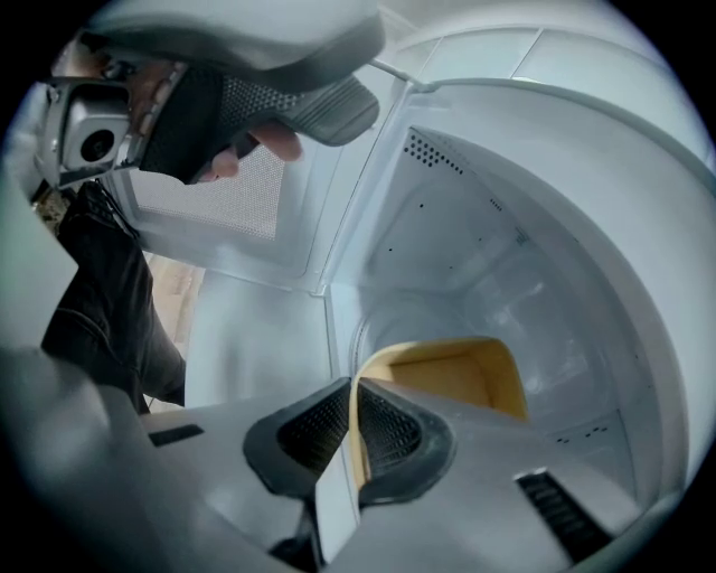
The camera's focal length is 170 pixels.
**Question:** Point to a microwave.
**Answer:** (503,224)

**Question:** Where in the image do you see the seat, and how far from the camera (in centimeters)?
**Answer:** I don't see the seat anywhere in the frame.

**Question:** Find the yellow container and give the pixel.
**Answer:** (448,375)

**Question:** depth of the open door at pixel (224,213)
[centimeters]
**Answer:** It's 13.5 cm away.

